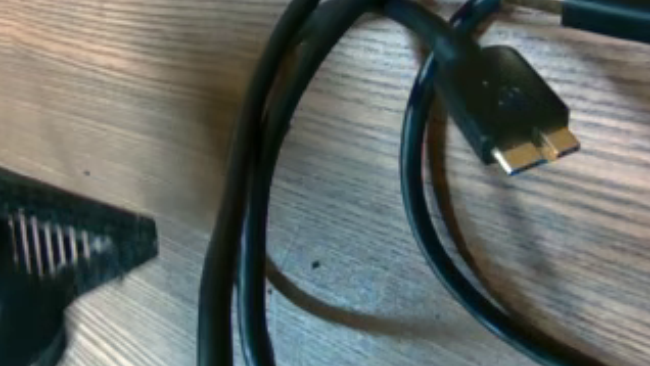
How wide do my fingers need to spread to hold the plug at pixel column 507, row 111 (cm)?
about 1.8 centimeters
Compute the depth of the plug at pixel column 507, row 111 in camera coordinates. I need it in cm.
about 12.4 centimeters
